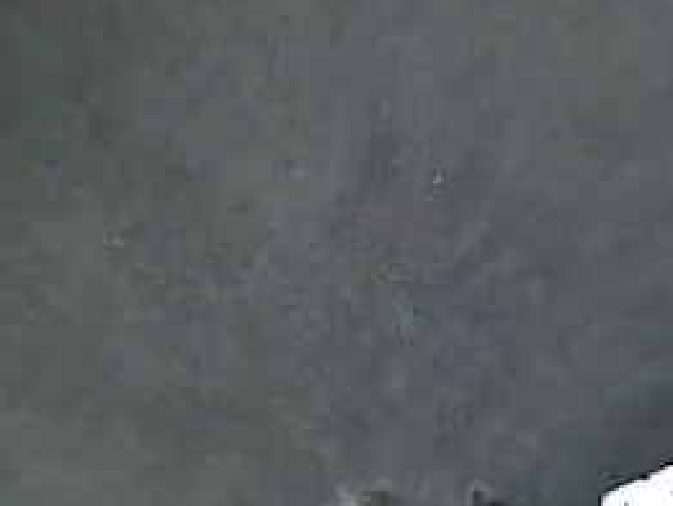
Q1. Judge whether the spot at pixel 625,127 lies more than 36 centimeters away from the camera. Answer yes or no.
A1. No.

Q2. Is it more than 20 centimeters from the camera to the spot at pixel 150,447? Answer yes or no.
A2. No.

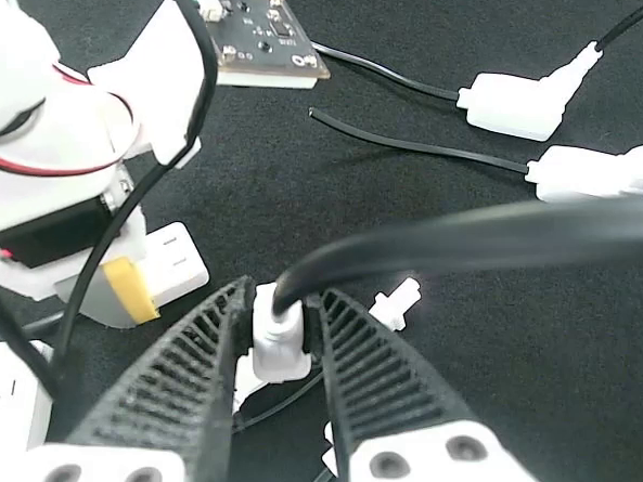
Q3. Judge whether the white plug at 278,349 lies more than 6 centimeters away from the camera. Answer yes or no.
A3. Yes.

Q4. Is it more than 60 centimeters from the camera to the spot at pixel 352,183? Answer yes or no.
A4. No.

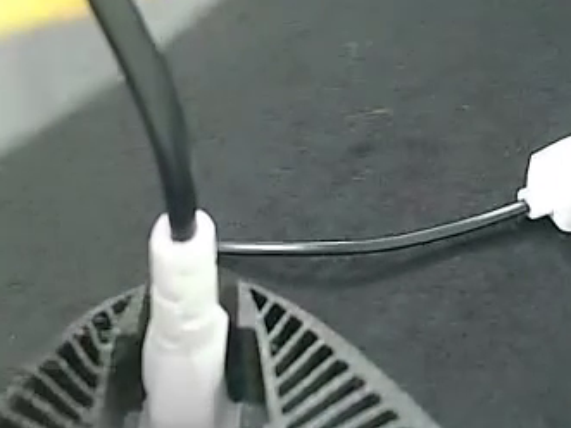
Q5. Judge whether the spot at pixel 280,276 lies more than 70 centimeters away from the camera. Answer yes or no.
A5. No.

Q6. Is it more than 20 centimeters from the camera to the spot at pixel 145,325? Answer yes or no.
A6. No.

